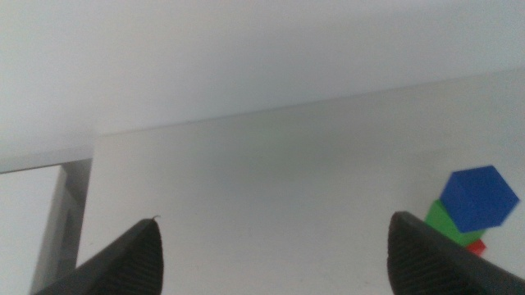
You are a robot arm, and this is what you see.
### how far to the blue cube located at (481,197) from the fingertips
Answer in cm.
About 35.7 centimeters.

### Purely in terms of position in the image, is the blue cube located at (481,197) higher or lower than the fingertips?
Higher.

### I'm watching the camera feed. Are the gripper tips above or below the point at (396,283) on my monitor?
Above.

